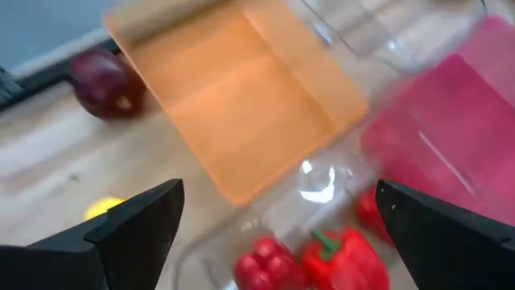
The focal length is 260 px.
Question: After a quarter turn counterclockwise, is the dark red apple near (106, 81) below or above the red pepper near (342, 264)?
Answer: below

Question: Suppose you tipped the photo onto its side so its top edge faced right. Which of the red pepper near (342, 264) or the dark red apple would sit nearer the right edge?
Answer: the dark red apple

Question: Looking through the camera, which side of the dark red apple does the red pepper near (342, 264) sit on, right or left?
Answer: right

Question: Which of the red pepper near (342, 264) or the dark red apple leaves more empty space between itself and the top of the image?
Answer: the red pepper

